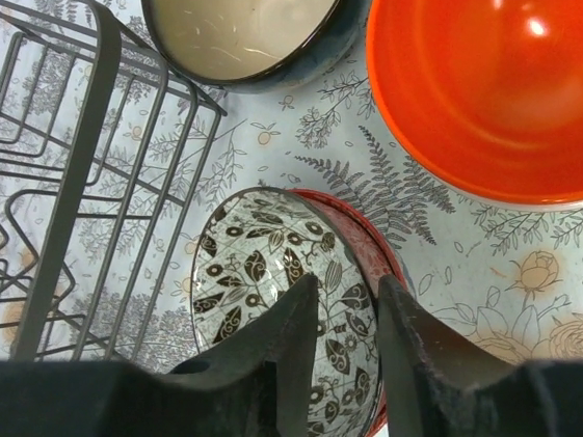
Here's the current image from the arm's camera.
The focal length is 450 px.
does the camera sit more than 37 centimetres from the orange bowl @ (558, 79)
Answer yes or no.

no

